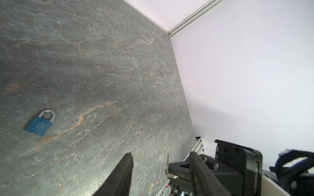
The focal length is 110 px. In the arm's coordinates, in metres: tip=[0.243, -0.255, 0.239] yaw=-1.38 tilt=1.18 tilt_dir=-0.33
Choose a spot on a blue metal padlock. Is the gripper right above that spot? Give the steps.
Blue metal padlock: at (39, 124)
Going straight down, the gripper lands at: (70, 158)
Offset right in the picture ≈ -0.064 m
Offset up in the picture ≈ 0.051 m
Picture right, in the arm's axes = (cos(yaw), sin(yaw)) = (cos(-1.38), sin(-1.38)) = (0.190, -0.982)
Picture up, in the arm's axes = (-sin(yaw), cos(yaw)) = (0.982, 0.190)
Move = offset right · picture right + offset up · picture up = -0.064 · (0.190, -0.982) + 0.051 · (0.982, 0.190) = (0.038, 0.073) m
New position = tip + move = (0.243, -0.255) + (0.038, 0.073) = (0.281, -0.182) m
Length of the move = √(0.038² + 0.073²) = 0.082 m
Lined up (within 0.02 m)? 0.082 ≥ 0.02, so no
